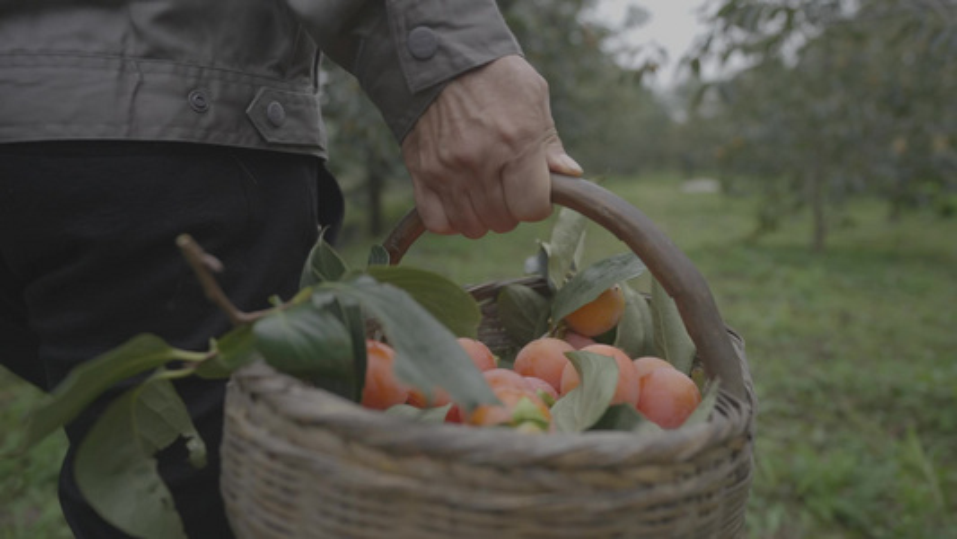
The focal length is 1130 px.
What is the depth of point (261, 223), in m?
0.989
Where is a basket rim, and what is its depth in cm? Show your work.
Location: (482, 442)
Opposite edges: (227, 410), (747, 442)
Span in the image = √((747 - 227)² + (442 - 410)²) = 521 px
Actual span ≈ 31.3 cm
Depth = focal length × actual span / span in the image = 1130 × 31.3 / 521 = 67.9 cm
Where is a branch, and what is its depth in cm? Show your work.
Location: (209, 279)
Opposite edges: (178, 236), (246, 324)
Span in the image = √((246 - 178)² + (324 - 236)²) = 111 px
Actual span ≈ 7.0 cm
Depth = focal length × actual span / span in the image = 1130 × 7.0 / 111 = 71.3 cm
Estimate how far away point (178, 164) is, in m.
0.937
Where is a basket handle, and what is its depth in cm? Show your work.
Location: (652, 259)
Opposite edges: (408, 212), (738, 360)
Span in the image = √((738 - 408)² + (360 - 212)²) = 362 px
Actual span ≈ 26.8 cm
Depth = focal length × actual span / span in the image = 1130 × 26.8 / 362 = 83.7 cm
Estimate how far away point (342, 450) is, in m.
0.680
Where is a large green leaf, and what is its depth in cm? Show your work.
Location: (99, 381)
Opposite edges: (24, 439), (164, 342)
Span in the image = √((164 - 24)² + (439 - 342)²) = 170 px
Actual span ≈ 10.7 cm
Depth = focal length × actual span / span in the image = 1130 × 10.7 / 170 = 71.1 cm
